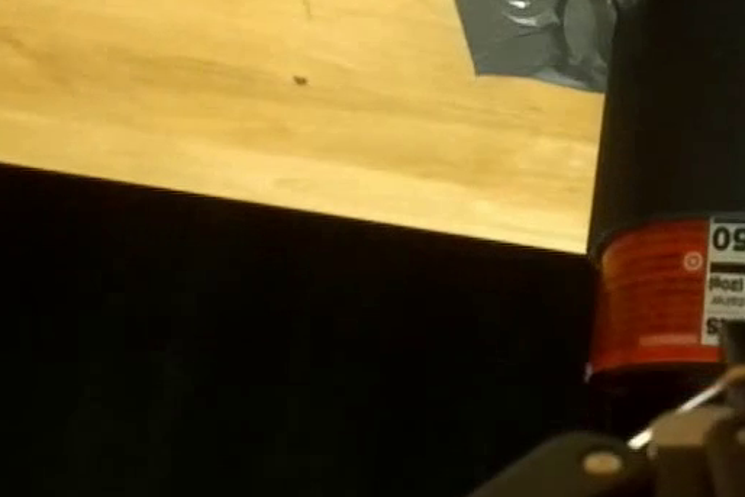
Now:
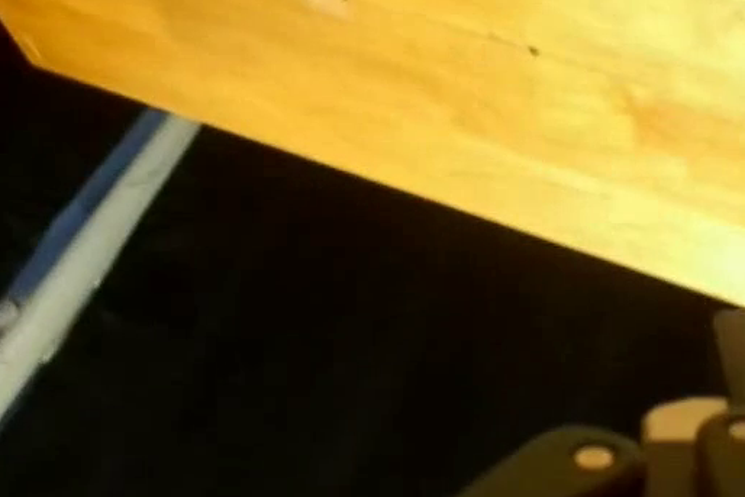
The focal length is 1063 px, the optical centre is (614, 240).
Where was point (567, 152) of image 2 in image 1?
out of view
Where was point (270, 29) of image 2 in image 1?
out of view
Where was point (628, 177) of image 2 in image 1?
[76, 113]
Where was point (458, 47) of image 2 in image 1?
out of view
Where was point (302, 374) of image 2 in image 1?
out of view
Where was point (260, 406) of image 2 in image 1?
out of view
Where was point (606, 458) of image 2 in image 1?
on the gripper
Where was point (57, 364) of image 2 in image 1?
out of view
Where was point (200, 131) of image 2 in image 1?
out of view
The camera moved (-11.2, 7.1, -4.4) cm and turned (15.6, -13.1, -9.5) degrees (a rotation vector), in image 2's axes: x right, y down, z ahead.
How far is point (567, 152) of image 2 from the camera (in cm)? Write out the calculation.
Same point in image 1: out of view, so can't triangulate
Depth by eye: about 48.9 cm
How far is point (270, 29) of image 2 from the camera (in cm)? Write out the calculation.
Same point in image 1: out of view, so can't triangulate
Depth by eye: about 49.7 cm
